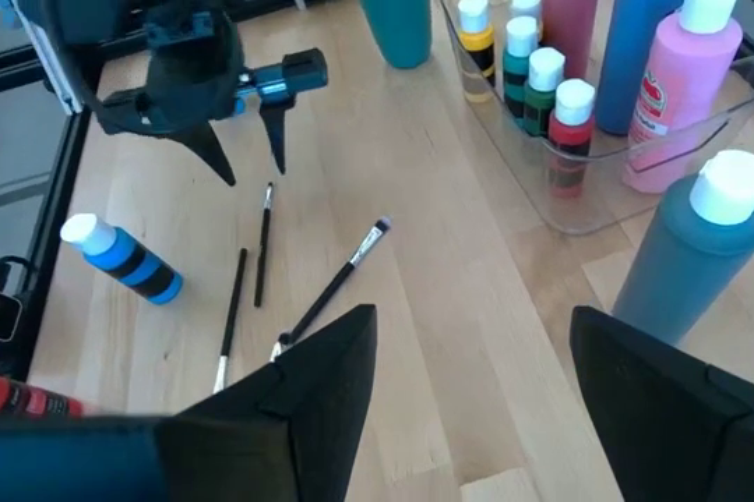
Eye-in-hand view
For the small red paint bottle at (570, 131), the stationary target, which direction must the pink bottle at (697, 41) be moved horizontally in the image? Left
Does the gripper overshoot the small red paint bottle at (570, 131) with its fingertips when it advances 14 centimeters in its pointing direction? No
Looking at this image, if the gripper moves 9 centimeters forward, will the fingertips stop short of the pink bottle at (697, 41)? Yes
